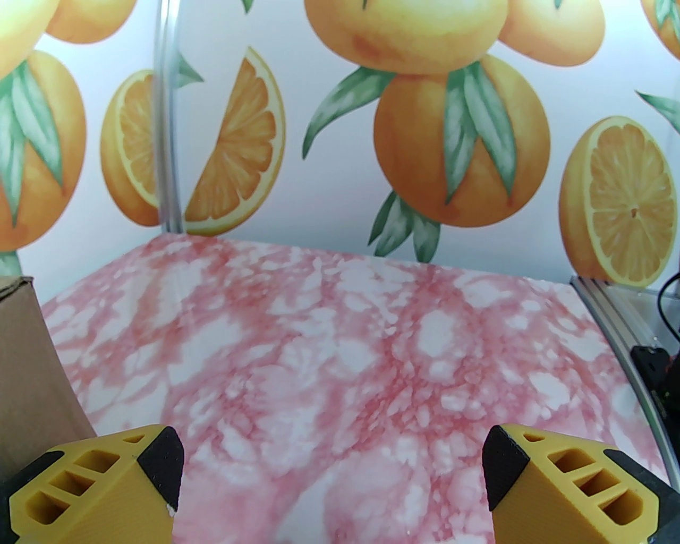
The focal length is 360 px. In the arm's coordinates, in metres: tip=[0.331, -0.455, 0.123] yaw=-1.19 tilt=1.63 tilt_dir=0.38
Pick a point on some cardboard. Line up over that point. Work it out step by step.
Cardboard: pixel (43, 412)
Where the gripper would land: below the image
Offset right in the image ≈ -0.120 m
Offset up in the image ≈ 0.012 m
Image right, in the arm's axes = (cos(yaw), sin(yaw)) = (cos(-1.19), sin(-1.19)) = (0.372, -0.928)
Image up, in the arm's axes = (-sin(yaw), cos(yaw)) = (0.928, 0.372)
Move = offset right × image right + offset up × image up = -0.120 × (0.372, -0.928) + 0.012 × (0.928, 0.372) = (-0.034, 0.116) m
Goal = tip + move = (0.331, -0.455) + (-0.034, 0.116) = (0.297, -0.339) m
Length of the move = √((-0.034)² + 0.116²) = 0.121 m
Lined up before the move (within 0.02 m)? 0.121 ≥ 0.02, so no
